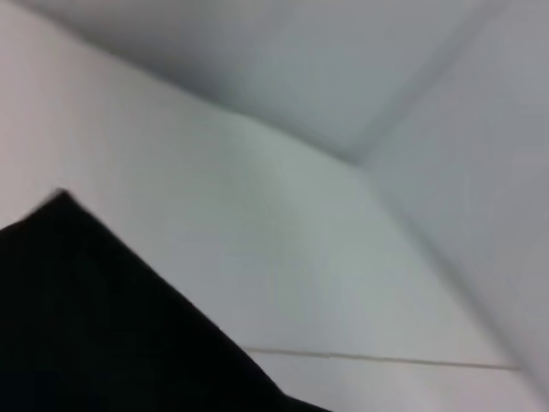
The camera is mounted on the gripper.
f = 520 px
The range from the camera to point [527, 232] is 98 cm.
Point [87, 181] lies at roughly 49 cm from the camera.
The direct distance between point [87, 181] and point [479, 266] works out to 80 cm.
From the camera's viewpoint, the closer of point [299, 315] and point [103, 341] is point [103, 341].
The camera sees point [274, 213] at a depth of 69 cm.
